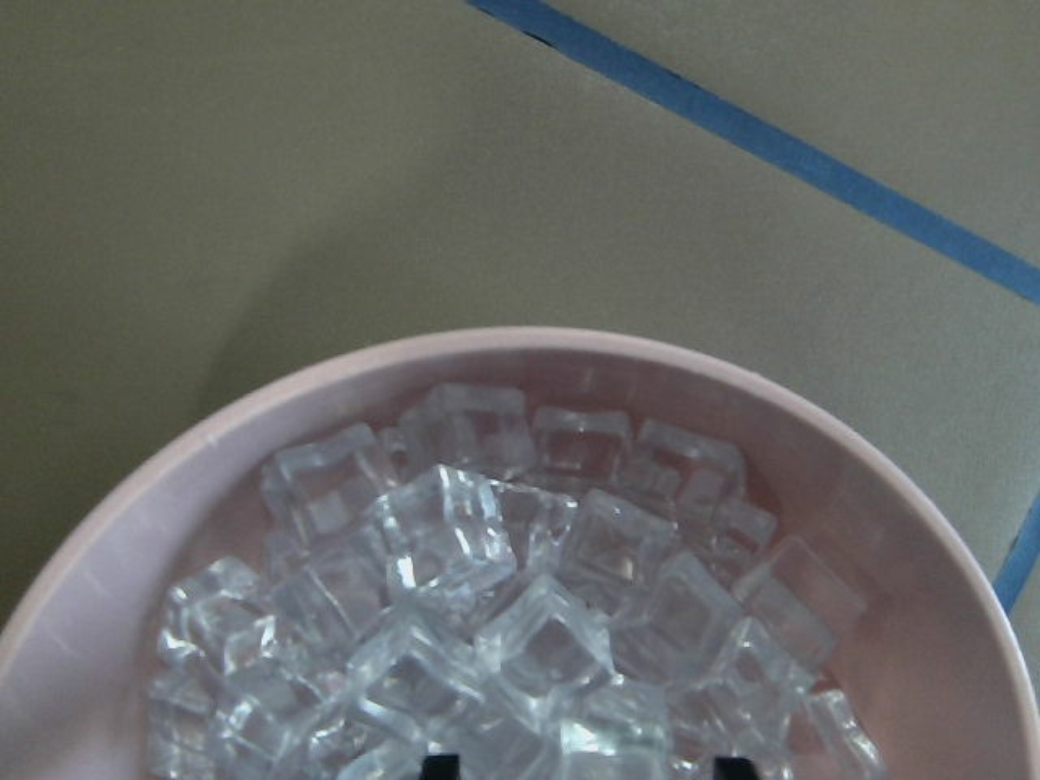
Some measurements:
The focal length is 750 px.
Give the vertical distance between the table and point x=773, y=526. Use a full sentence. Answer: Point x=773, y=526 is 5.5 cm above the table.
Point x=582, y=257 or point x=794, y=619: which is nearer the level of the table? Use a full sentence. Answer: The one that's lower is point x=582, y=257.
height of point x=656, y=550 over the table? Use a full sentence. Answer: Point x=656, y=550 is 5.3 cm above the table.
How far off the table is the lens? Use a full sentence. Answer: The lens's height over the table is 22.4 cm.
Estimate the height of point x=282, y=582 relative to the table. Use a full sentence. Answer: Point x=282, y=582 is 5.3 cm above the table.
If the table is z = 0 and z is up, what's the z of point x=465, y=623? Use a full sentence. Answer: Measured up from the table, point x=465, y=623 is at 6.0 cm.
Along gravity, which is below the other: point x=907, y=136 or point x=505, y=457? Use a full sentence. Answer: The one that's lower is point x=907, y=136.
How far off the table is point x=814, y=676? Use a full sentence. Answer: Point x=814, y=676 is 6.0 cm above the table.
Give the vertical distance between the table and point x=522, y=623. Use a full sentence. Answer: Point x=522, y=623 is 6.0 cm above the table.
